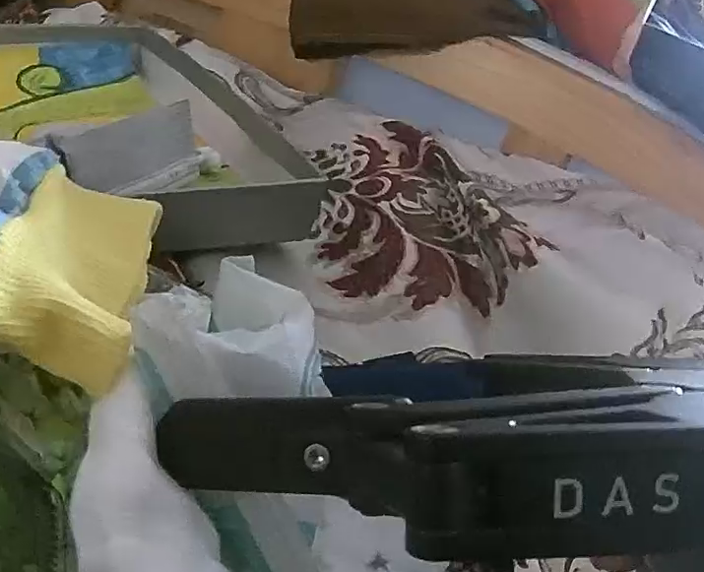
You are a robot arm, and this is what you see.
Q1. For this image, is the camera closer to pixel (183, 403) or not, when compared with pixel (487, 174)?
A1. Yep.

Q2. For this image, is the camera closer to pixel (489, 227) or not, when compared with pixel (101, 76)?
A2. Yep.

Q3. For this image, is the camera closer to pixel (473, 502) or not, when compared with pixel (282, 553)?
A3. Yep.

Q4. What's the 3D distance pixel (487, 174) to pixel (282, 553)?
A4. Roughly 15.6 inches.

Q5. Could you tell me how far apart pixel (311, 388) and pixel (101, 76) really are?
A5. Roughly 15.7 inches.

